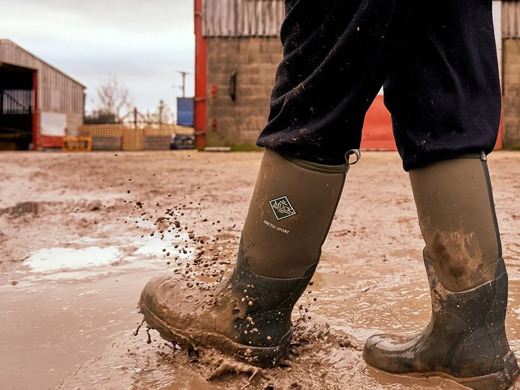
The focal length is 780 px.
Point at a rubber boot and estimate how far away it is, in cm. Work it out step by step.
Position in the image: (456, 283)
Opposite edges: (454, 380), (460, 158)
Apparent size = sqrt((460 - 454)^2 + (380 - 158)^2) = 222 px
Real size ≈ 38.8 cm
Depth = focal length * real size / apparent size = 780 * 38.8 / 222 = 136.3 cm
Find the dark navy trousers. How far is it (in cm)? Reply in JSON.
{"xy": [393, 21], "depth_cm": 137.3}
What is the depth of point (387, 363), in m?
1.377
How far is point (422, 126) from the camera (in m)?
1.374
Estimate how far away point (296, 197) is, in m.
1.358
